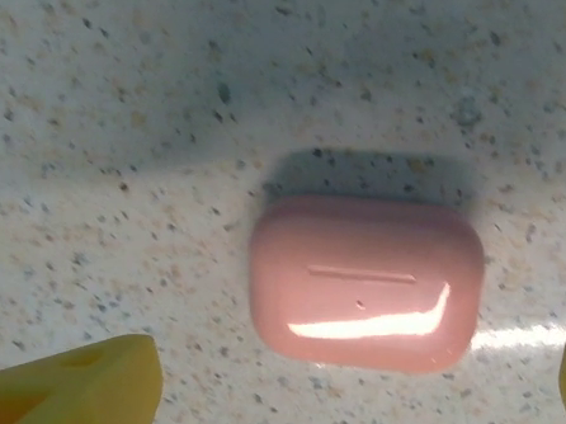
The lateral move that lines the hand up with the charging case at (366,286) is 0.2 cm right.
The depth at the charging case at (366,286) is 12.3 cm.
